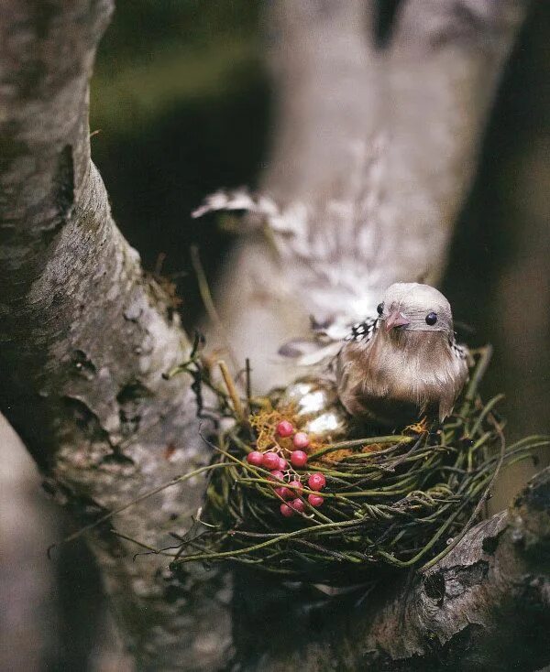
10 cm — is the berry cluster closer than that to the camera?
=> No
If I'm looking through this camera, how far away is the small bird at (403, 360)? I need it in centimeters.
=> From the lens, the small bird at (403, 360) is about 30.1 cm away.
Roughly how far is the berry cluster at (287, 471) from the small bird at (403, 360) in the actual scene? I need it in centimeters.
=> The berry cluster at (287, 471) and the small bird at (403, 360) are 5.1 cm apart.
